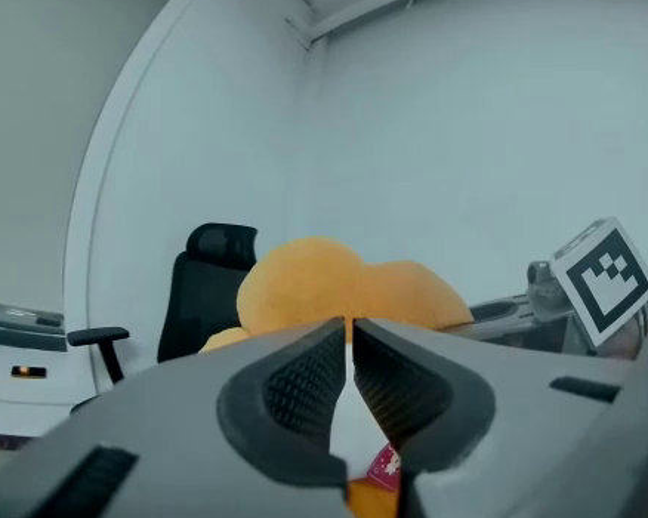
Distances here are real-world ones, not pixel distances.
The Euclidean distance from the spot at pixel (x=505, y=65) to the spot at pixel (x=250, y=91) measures 1334 mm.
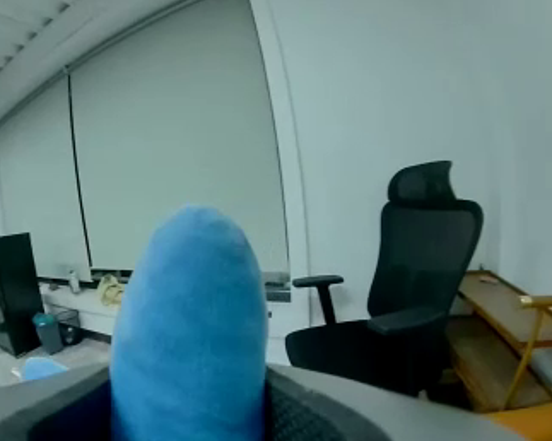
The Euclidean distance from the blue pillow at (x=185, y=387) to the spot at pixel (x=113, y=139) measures 2099 mm.
